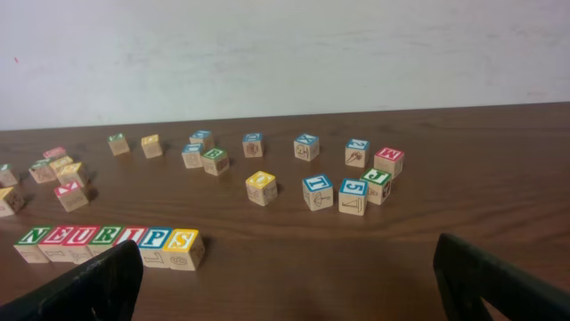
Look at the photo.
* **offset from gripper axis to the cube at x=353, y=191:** Right: 8.1 centimetres, down: 10.3 centimetres.
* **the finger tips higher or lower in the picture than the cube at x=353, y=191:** Lower.
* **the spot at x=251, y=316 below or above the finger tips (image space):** Below.
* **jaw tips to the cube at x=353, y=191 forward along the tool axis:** 22.0 centimetres.
